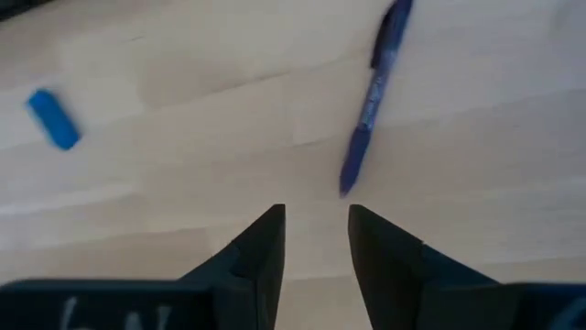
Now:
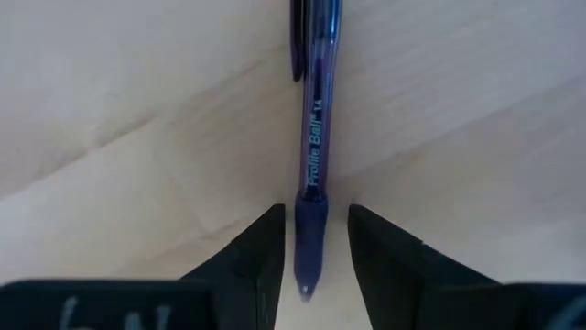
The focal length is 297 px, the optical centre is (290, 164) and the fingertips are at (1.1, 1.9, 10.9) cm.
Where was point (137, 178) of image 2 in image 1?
[268, 104]
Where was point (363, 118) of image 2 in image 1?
[404, 94]
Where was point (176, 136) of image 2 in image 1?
[297, 84]
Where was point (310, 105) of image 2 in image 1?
[375, 79]
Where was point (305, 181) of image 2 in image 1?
[362, 120]
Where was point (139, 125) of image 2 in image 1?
[279, 74]
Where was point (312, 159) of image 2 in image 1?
[369, 108]
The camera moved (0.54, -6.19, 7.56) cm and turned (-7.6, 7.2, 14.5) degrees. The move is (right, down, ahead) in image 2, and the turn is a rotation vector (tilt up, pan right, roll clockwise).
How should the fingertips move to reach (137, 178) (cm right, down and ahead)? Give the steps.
In image 1: (268, 104)
Lens distortion: small
With the camera's turn undone = (268, 104) rotated by (7.6, -7.2, -14.5) degrees = (208, 73)
Disparity in y = 73 - 178 = -105 px
Pixels from centre = 73 - 164 = -91 px
Depth = (focal length · move down - pixels from centre · move ahead) / disparity = (297 · (-6.19) - (-91) · 7.56) / (-105) = (-1838.43 - (-687.96)) / (-105) = -1150.47 / (-105) = 11.0 cm
Right of the camera = (x - centre x) · depth / focal length = (137 - 290) · 11.0 / 297 = -5.7 cm
Down from the camera = (y - centre y) · depth / focal length = (178 - 164) · 11.0 / 297 = 0.5 cm
From the fingertips = (right, down, depth) - fingertips = (-5.7, 0.5, 11.0) - (1.1, 1.9, 10.9) = (-6.8, -1.4, 0.1) cm
Would the fingertips close on that exact spot? no
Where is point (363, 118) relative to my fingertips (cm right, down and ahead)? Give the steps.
In image 1: (404, 94)
Lens distortion: small
With the camera's turn undone = (404, 94) rotated by (7.6, -7.2, -14.5) degrees = (341, 32)
Disparity in y = 32 - 118 = -86 px
Pixels from centre = 32 - 164 = -132 px
Depth = (focal length · move down - pixels from centre · move ahead) / disparity = (297 · (-6.19) - (-132) · 7.56) / (-86) = (-1838.43 - (-997.92)) / (-86) = -840.51 / (-86) = 9.8 cm
Right of the camera = (x - centre x) · depth / focal length = (363 - 290) · 9.8 / 297 = 2.4 cm
Down from the camera = (y - centre y) · depth / focal length = (118 - 164) · 9.8 / 297 = -1.5 cm
From the fingertips = (right, down, depth) - fingertips = (2.4, -1.5, 9.8) - (1.1, 1.9, 10.9) = (1.3, -3.4, -1.1) cm
Would the fingertips close on that exact spot? no
